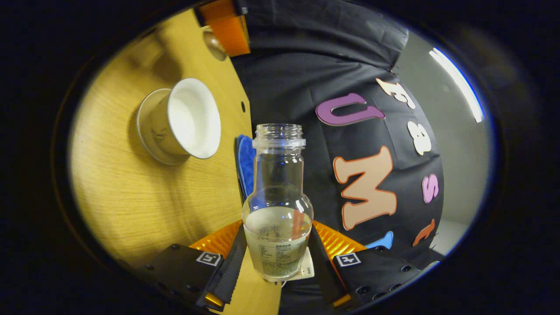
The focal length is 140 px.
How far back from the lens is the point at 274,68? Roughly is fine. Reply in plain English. 0.72 metres.
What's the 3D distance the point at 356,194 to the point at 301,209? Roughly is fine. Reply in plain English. I get 0.54 metres.
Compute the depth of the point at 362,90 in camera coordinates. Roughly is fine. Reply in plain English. The camera is 0.66 metres from the point at 362,90.
